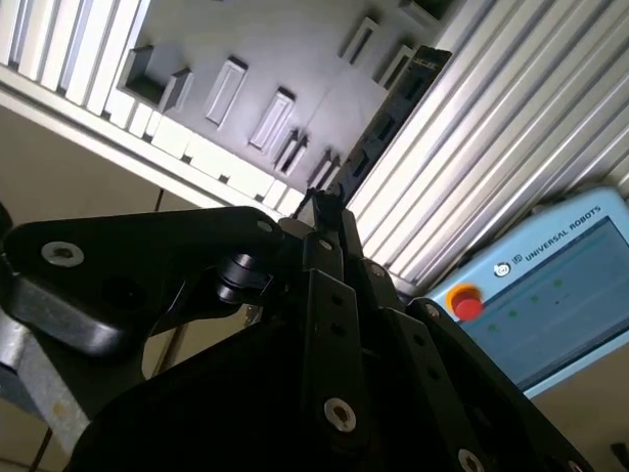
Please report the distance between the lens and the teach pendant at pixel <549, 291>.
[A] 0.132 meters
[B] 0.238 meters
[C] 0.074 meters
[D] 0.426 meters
D

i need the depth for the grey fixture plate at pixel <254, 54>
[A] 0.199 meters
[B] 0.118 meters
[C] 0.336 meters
C

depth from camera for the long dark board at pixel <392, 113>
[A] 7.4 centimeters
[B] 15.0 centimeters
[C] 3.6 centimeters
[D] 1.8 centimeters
B

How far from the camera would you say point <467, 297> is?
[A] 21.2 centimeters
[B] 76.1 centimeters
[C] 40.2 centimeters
C

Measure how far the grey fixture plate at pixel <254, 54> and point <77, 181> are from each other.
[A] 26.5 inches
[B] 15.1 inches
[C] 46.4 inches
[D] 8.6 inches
D

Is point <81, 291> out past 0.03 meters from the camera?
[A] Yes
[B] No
A

